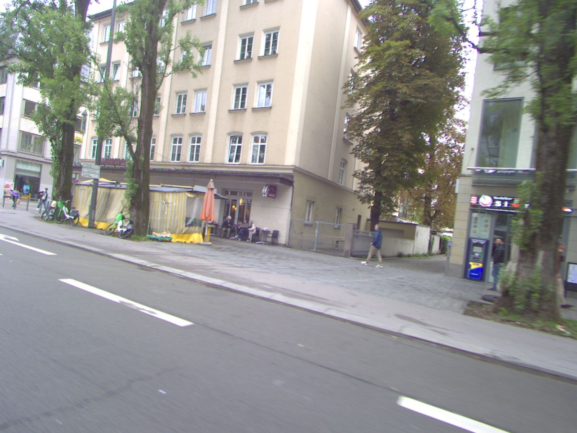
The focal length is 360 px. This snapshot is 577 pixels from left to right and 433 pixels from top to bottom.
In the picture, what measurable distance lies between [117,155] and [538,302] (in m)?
27.7

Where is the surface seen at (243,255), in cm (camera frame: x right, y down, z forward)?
(-168, 141, 1327)

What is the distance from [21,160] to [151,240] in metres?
34.6

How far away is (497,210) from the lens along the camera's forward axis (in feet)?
47.5

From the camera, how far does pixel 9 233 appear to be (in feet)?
39.9

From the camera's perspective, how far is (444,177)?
1558 inches

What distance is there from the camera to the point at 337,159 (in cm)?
2438

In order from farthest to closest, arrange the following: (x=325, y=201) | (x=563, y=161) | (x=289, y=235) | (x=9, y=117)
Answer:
(x=9, y=117) → (x=325, y=201) → (x=289, y=235) → (x=563, y=161)

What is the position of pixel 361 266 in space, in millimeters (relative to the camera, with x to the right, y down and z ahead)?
(3016, 1996, 14811)

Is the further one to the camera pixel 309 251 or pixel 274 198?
pixel 274 198

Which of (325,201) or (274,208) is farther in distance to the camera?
(325,201)

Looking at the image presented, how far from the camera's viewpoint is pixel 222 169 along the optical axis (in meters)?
21.9

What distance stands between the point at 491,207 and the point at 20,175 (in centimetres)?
5024

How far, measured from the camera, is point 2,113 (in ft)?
126

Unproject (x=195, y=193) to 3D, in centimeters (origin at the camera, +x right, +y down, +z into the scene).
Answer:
(-431, -101, 1636)

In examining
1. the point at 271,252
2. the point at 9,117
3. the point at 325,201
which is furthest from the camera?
the point at 9,117

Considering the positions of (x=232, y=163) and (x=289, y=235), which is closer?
(x=289, y=235)

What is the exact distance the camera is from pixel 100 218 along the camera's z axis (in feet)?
56.0

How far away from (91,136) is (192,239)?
19158 millimetres

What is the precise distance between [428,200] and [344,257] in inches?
905

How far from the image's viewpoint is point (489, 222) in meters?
14.8

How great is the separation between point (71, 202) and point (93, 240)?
8066 mm

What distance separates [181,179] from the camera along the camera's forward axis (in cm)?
2359
